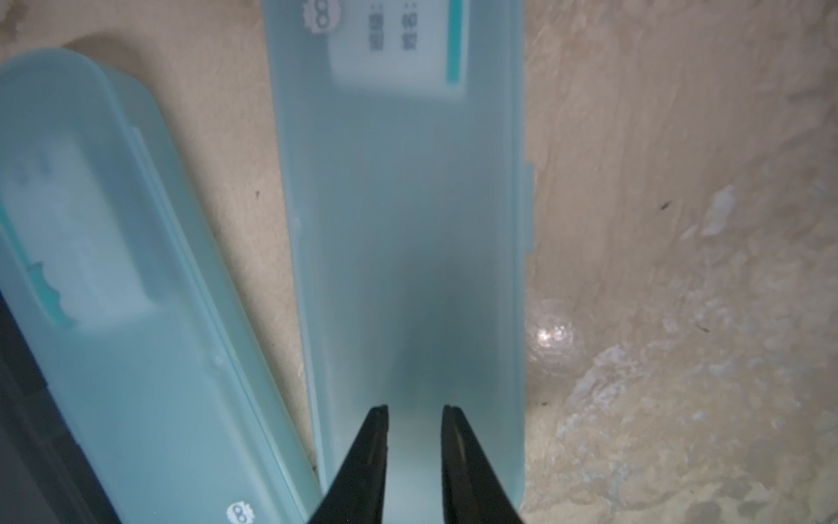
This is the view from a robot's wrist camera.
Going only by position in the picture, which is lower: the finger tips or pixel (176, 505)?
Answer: In the picture, pixel (176, 505) appears lower than the finger tips.
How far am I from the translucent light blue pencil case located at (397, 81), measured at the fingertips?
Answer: About 10.7 centimetres from the translucent light blue pencil case located at (397, 81).
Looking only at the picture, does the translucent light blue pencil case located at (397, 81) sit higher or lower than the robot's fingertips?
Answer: In the picture, the translucent light blue pencil case located at (397, 81) appears higher than the robot's fingertips.
